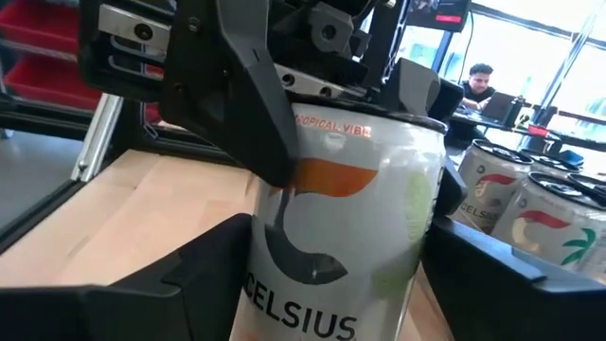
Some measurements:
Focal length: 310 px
- The soda can at pixel (552,222), relative to the gripper: left side or right side?
- Confirmed: right.
- Tool tip moves 6 centimetres along its heading. Still short of the soda can at pixel (552,222) afterwards?
- Yes.
